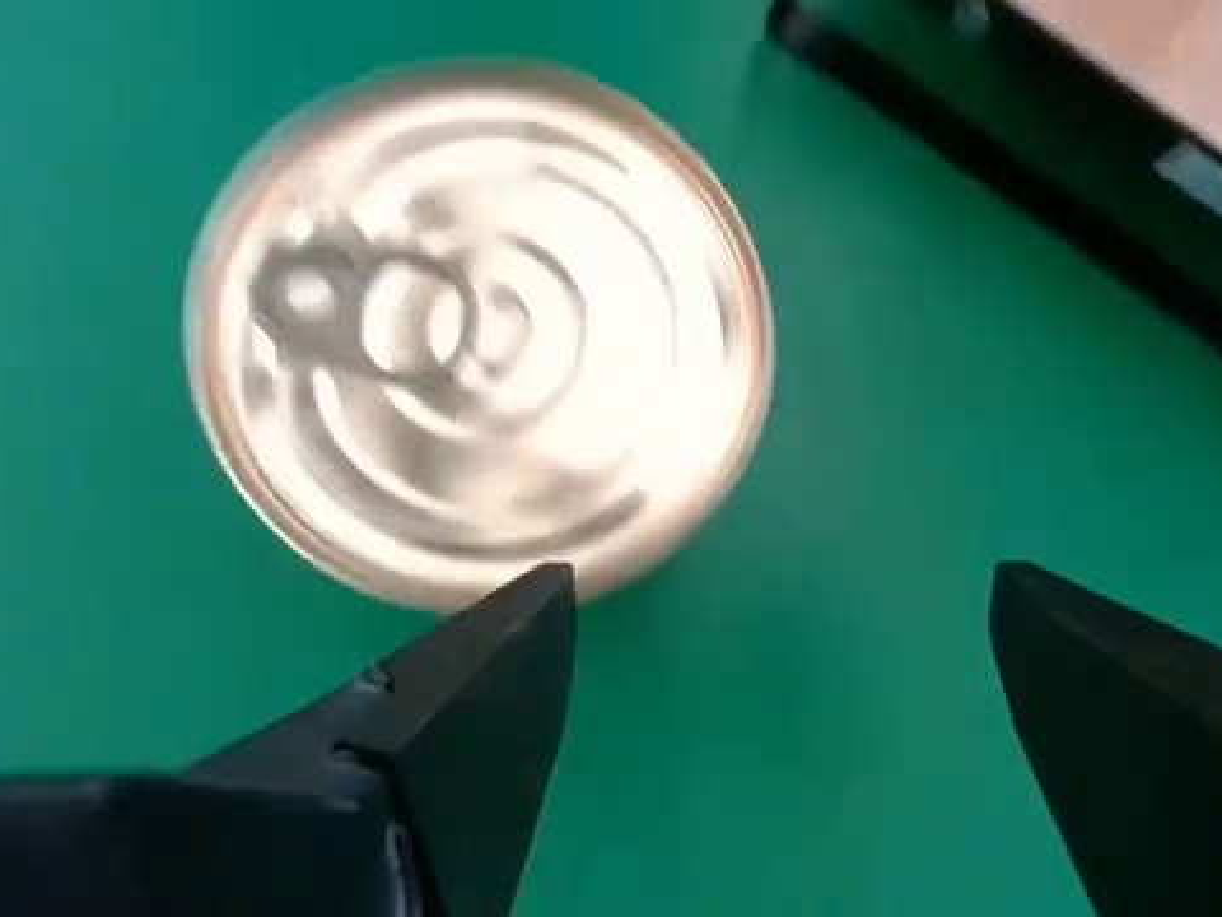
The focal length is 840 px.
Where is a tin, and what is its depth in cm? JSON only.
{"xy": [479, 334], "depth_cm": 13.5}
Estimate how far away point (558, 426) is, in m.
0.135
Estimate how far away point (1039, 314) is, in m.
0.195
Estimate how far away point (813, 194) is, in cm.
19.2
